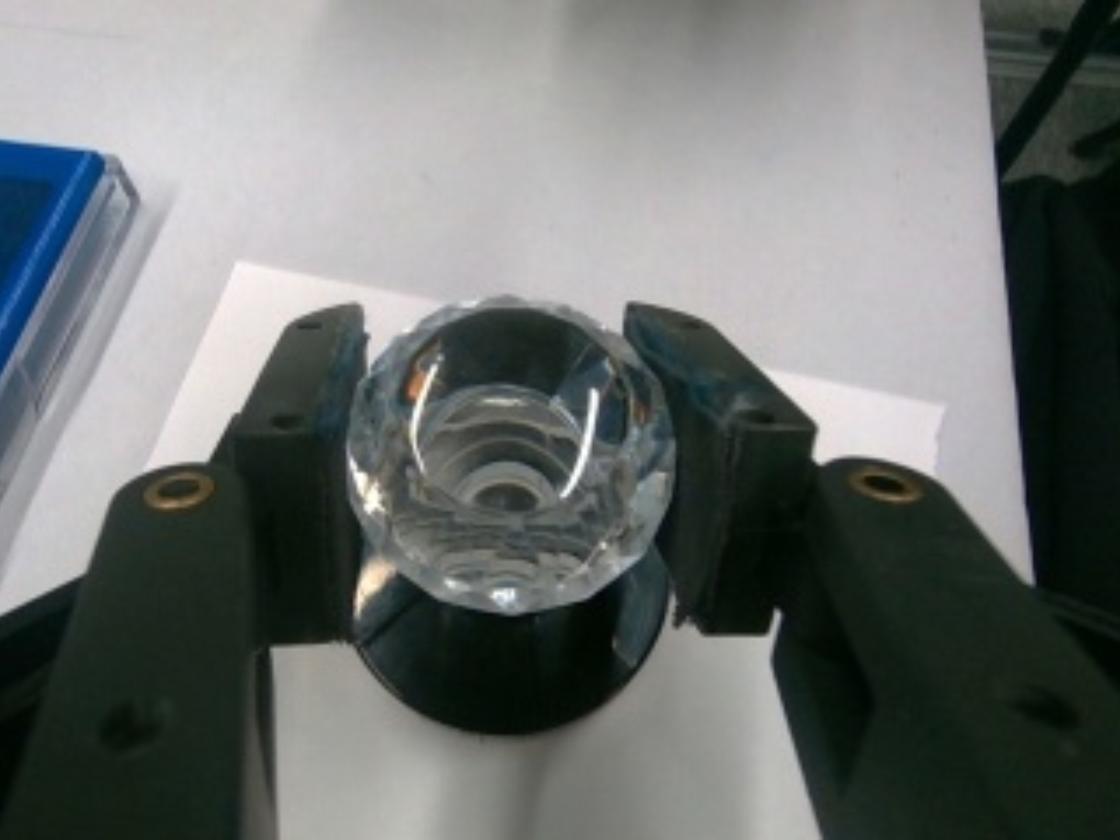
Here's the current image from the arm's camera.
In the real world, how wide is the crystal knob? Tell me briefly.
The crystal knob measures 3.7 centimetres across.

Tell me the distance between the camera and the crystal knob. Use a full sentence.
The camera's distance to the crystal knob comes out to 9.1 centimetres.

